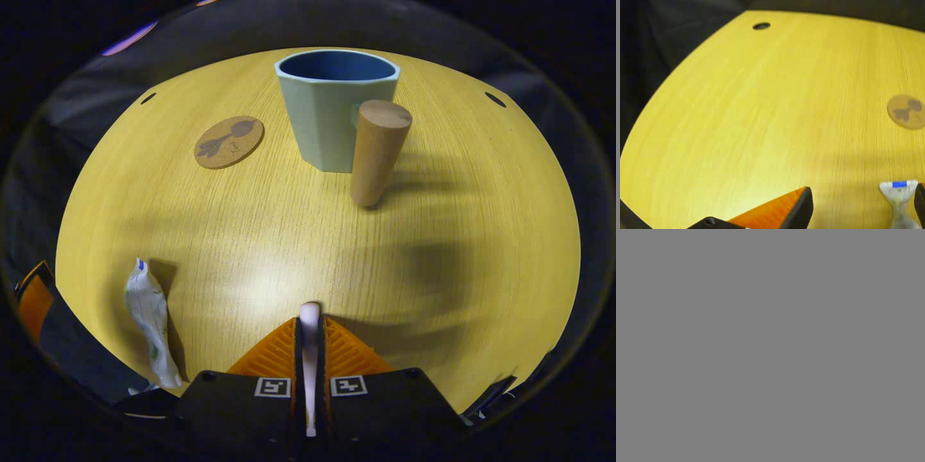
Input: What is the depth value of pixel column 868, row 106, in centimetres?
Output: 29.6 cm.
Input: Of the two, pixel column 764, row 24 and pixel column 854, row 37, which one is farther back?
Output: Pixel column 764, row 24.
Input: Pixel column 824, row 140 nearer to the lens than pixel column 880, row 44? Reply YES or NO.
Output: YES.
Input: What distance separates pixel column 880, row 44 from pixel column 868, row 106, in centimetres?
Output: 23.2 cm.
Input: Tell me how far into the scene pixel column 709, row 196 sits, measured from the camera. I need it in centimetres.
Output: 25.1 cm.
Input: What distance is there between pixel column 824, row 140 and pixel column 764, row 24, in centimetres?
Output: 42.6 cm.
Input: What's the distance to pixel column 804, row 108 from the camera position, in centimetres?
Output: 31.3 cm.
